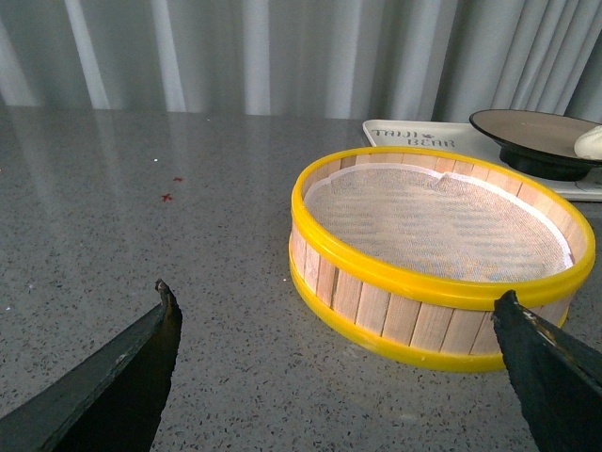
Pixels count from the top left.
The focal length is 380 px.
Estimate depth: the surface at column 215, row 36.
65.4 centimeters, roughly.
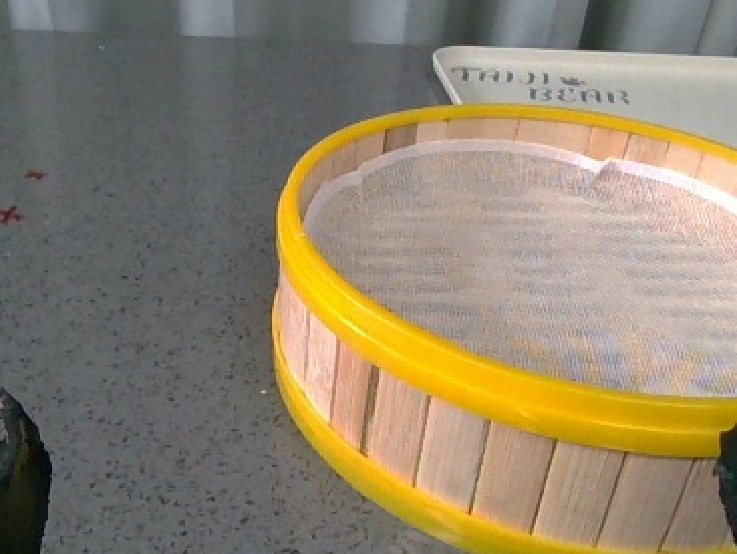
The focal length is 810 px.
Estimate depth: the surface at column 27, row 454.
8.6 centimeters, roughly.
